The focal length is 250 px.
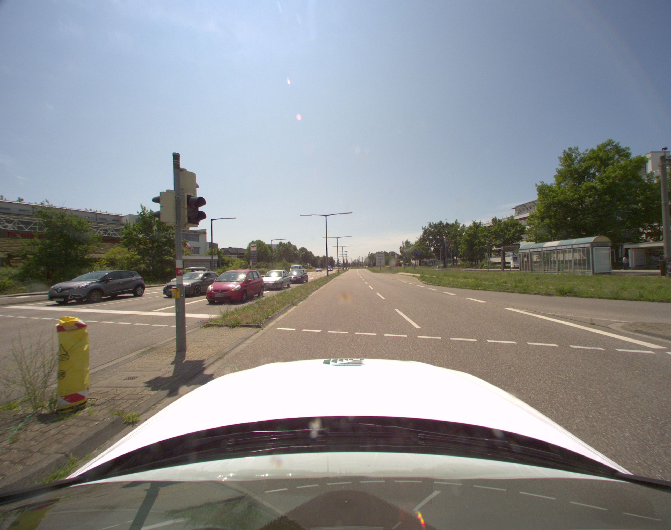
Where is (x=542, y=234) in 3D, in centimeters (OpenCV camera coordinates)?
(3057, -440, 3793)

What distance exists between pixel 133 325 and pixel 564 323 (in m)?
11.5

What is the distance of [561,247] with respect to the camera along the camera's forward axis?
69.5 ft

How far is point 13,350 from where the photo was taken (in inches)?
195

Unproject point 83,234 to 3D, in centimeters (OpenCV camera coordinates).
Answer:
(-2557, -284, 2502)

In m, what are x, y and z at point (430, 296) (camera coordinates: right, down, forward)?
(4.68, 1.66, 12.95)

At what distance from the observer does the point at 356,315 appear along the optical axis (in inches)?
314

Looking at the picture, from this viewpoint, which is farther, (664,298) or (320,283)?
(320,283)

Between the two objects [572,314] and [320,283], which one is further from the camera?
[320,283]

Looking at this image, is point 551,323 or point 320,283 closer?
point 551,323

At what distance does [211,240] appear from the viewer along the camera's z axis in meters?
35.9

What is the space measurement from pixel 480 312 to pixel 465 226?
6882 cm

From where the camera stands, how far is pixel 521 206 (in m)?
60.0

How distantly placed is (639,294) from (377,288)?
12586 mm

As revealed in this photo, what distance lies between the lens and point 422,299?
1150 cm

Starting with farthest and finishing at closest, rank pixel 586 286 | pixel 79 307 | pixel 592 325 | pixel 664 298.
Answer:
pixel 586 286 → pixel 79 307 → pixel 664 298 → pixel 592 325

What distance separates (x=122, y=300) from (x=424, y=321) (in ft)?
49.6

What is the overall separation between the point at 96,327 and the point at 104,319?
3.81 ft

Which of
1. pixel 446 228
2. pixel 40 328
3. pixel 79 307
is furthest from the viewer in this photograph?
pixel 446 228

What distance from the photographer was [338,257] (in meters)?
61.5

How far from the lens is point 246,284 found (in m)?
12.0

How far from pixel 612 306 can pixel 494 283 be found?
7.53 metres

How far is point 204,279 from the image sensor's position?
15.9 meters
